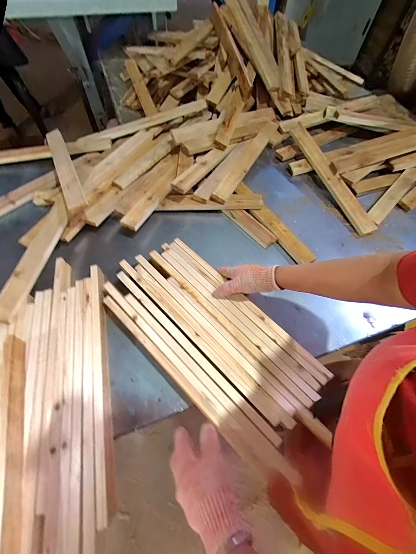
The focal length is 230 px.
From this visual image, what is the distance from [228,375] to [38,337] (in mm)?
420

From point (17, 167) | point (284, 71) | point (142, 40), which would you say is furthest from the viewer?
point (142, 40)

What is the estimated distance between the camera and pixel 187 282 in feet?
1.963

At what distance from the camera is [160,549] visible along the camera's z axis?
93.7 centimetres

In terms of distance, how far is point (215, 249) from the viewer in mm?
724

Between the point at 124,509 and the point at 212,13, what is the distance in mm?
2183

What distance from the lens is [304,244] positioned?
726 millimetres

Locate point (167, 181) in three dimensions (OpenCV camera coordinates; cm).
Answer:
(-14.2, -33.4, 82.2)

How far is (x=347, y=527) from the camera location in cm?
19.4

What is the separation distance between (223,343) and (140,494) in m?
0.961

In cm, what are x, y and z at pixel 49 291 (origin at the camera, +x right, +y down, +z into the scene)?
(-38.6, 3.6, 57.3)

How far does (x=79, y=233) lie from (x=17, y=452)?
1.733ft

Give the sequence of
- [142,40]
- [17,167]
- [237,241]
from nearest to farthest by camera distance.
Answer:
1. [237,241]
2. [17,167]
3. [142,40]

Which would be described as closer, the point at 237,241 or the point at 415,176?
the point at 237,241

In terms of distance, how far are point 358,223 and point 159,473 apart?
1.293 meters

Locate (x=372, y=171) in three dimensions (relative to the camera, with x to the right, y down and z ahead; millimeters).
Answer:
(624, -401, 889)

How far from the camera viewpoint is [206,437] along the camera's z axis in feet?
1.260

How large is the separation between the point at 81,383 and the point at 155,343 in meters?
0.166

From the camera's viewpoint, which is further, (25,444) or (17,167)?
(17,167)

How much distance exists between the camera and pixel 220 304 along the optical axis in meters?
0.572

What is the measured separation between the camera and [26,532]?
1.184 feet

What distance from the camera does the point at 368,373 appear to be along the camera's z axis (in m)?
0.256

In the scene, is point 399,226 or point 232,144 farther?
point 232,144
